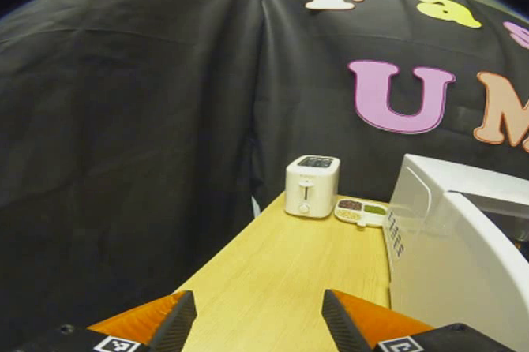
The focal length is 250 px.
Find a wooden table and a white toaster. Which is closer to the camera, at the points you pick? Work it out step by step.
Wooden table: pixel (279, 284), depth ≈ 40.4 cm
White toaster: pixel (312, 185), depth ≈ 59.5 cm
Depths: 40.4 < 59.5
Answer: wooden table
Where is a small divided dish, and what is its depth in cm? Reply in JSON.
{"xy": [361, 212], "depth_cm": 66.3}
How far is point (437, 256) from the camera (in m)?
0.253
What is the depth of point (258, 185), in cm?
89.2
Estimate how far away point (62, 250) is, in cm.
36.0
